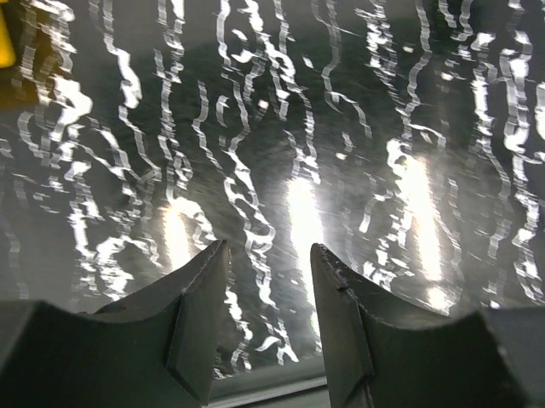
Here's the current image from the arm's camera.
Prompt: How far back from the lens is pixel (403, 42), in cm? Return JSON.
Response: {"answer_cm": 32.6}

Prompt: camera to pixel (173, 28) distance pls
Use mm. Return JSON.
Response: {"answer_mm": 303}

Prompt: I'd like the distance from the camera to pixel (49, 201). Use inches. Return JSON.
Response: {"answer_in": 11.9}

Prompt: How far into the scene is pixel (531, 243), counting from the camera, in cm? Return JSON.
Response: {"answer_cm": 35.5}

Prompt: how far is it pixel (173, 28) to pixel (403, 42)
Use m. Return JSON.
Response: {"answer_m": 0.222}

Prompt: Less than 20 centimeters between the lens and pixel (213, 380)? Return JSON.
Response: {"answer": false}

